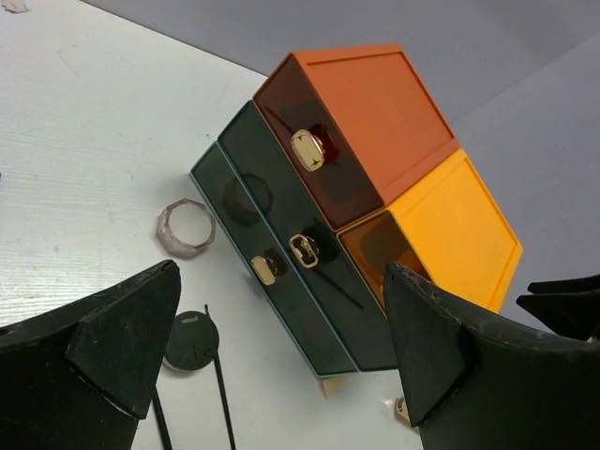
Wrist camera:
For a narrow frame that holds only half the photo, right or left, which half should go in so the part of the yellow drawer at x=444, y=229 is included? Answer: right
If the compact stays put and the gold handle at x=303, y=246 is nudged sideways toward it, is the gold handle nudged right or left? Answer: left
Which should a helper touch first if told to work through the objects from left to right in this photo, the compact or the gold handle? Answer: the compact
